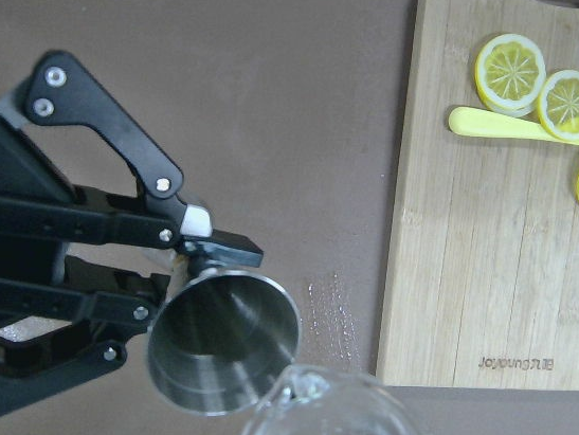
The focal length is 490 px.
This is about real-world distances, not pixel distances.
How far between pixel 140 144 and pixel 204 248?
0.048m

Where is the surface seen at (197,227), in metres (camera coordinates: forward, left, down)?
(0.189, 0.036, 0.004)

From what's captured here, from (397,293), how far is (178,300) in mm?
253

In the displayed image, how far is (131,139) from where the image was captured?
0.165m

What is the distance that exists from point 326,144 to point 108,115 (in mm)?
255

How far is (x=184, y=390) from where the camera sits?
0.511ft

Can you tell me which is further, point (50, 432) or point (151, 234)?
point (50, 432)

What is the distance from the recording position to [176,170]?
17.5 centimetres

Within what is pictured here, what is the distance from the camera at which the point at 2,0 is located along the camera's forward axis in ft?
1.146

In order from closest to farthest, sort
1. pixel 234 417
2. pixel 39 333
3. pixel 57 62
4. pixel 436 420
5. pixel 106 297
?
pixel 57 62
pixel 106 297
pixel 39 333
pixel 234 417
pixel 436 420

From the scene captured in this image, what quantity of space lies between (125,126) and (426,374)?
1.124ft

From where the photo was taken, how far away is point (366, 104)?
0.397m

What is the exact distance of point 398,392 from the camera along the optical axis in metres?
0.429

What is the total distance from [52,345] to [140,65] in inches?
9.65

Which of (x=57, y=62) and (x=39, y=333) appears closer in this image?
(x=57, y=62)

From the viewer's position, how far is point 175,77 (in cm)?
37.3

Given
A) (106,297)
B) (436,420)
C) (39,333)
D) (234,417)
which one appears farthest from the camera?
(436,420)

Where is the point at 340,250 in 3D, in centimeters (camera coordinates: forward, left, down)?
(40.7, -4.2, 2.7)

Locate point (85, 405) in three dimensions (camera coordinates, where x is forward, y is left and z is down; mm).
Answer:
(390, 163, 151)

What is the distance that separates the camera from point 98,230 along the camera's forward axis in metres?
0.166

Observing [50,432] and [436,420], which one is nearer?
[50,432]

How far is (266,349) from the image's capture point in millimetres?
168

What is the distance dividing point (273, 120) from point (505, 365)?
287 mm
